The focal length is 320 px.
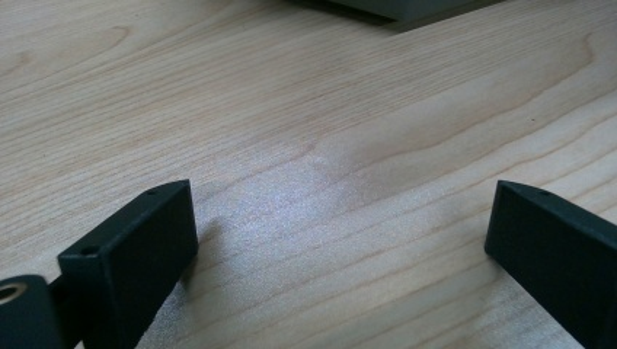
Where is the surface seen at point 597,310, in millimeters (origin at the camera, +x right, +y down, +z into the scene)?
(60, 28, 65)

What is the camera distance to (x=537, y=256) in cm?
7.8

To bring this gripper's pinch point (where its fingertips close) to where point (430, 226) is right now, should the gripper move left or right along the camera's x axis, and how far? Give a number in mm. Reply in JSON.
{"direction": "right", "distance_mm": 38}

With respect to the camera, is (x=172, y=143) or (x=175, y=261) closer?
(x=175, y=261)

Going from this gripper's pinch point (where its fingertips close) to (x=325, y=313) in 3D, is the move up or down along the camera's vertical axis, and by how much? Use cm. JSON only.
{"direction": "down", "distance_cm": 4.1}

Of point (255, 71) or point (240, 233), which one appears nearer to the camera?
point (240, 233)

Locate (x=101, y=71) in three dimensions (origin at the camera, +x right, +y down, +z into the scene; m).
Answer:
(-0.110, -0.054, 0.165)

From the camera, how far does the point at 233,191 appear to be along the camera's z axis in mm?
133

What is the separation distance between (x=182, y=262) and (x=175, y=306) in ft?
0.11

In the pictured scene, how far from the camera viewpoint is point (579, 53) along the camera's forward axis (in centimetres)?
16.5

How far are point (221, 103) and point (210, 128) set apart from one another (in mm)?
15

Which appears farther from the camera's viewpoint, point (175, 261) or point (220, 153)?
point (220, 153)

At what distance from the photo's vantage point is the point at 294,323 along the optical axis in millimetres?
109

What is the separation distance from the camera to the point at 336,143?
5.62 inches

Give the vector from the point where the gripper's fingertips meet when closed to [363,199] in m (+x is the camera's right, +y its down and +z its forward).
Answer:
(0.013, 0.003, 0.017)

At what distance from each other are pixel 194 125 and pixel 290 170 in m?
0.05

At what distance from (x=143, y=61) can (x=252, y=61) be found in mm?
59

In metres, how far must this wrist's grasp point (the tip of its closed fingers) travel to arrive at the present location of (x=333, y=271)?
0.03

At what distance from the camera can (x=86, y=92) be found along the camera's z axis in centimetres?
15.9

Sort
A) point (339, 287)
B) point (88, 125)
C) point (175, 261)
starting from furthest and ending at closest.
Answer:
1. point (88, 125)
2. point (339, 287)
3. point (175, 261)

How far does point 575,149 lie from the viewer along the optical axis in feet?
0.46

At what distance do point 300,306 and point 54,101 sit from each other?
15.7 cm

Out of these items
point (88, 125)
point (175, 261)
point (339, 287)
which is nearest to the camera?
point (175, 261)

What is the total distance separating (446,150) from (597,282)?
0.272 ft

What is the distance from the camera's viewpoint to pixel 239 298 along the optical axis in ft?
0.37

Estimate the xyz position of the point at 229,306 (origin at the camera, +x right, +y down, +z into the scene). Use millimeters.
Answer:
(-28, 47, 112)

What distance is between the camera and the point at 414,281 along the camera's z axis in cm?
11.5
